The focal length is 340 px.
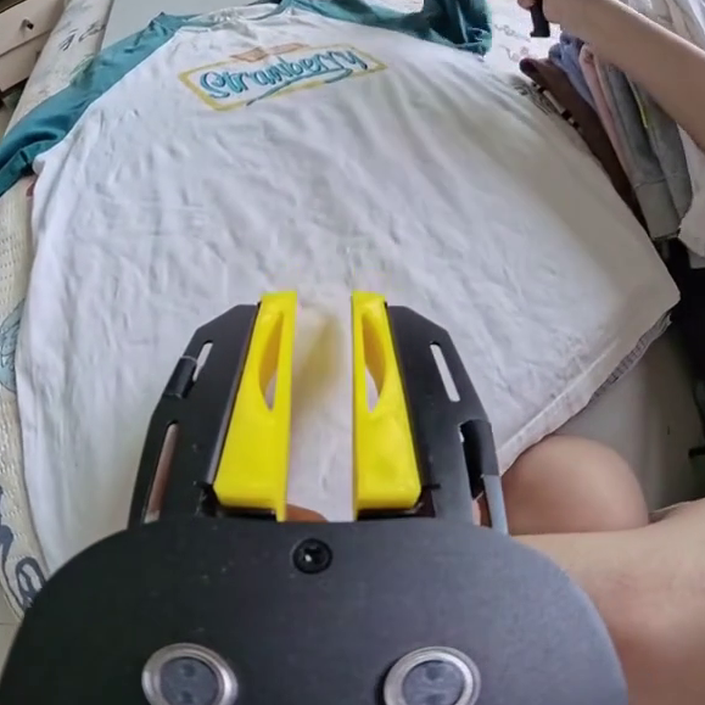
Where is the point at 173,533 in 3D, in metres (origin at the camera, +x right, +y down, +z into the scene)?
(-0.030, 0.033, 0.051)

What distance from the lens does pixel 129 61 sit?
9.96 inches

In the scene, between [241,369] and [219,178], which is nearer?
[241,369]

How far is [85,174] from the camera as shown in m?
0.20

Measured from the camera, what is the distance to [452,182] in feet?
0.80

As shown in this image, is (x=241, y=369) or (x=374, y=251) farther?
(x=374, y=251)

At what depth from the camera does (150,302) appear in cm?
18.1

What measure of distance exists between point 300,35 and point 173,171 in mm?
280

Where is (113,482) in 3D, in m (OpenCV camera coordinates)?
(-0.123, 0.076, 0.151)

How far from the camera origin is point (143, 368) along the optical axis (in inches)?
6.67

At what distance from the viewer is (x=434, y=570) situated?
0.166ft

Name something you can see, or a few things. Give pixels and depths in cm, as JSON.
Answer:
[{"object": "white short-sleeve shirt", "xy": [318, 167], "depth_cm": 22.9}, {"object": "sleeve", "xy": [459, 6], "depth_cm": 30.9}]

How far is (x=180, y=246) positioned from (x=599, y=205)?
378 mm

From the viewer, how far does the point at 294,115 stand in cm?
24.6

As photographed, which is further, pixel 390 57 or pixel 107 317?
pixel 390 57

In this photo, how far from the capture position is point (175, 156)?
216 mm

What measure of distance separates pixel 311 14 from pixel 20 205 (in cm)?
45.7

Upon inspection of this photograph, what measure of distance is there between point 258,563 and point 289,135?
282 millimetres
